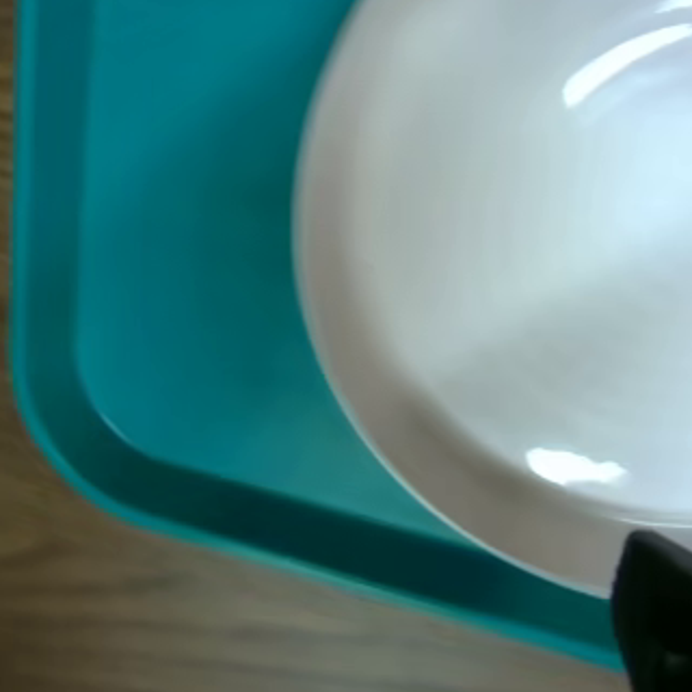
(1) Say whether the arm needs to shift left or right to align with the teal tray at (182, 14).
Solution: left
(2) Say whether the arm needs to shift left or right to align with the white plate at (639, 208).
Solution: right
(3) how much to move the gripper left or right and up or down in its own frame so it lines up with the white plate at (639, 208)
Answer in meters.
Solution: right 0.085 m / up 0.023 m
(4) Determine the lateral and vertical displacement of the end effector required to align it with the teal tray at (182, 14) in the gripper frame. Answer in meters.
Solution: left 0.028 m / up 0.066 m
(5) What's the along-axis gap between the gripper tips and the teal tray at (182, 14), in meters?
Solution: 0.130 m
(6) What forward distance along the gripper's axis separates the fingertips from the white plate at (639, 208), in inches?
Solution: 3.6 in
